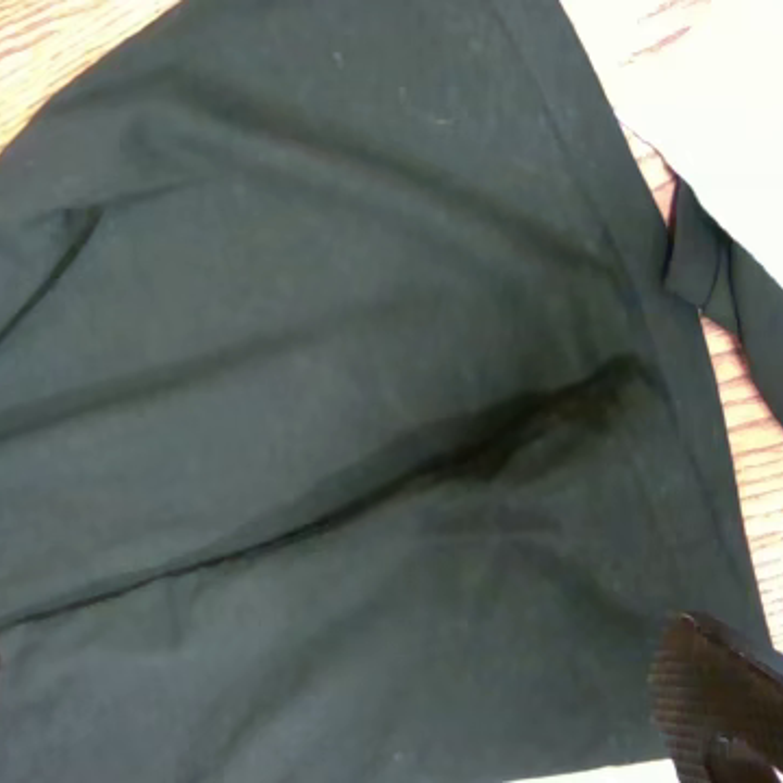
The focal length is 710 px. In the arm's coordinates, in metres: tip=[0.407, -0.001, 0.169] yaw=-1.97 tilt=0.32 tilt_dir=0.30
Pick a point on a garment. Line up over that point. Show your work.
Garment: pixel (264, 414)
Going straight down, the gripper lands at: (420, 396)
Offset right in the picture ≈ -0.062 m
Offset up in the picture ≈ -0.011 m
Picture right, in the arm's axes = (cos(yaw), sin(yaw)) = (cos(-1.97), sin(-1.97)) = (-0.389, -0.921)
Picture up, in the arm's axes = (-sin(yaw), cos(yaw)) = (0.921, -0.389)
Move = offset right * picture right + offset up * picture up = -0.062 * (-0.389, -0.921) + (-0.011) * (0.921, -0.389) = (0.014, 0.061) m
New position = tip + move = (0.407, -0.001) + (0.014, 0.061) = (0.421, 0.060) m
Distance to move = sqrt(0.014^2 + 0.061^2) = 0.063 m
Lined up before moving (within 0.02 m)? 0.063 >= 0.02, so no
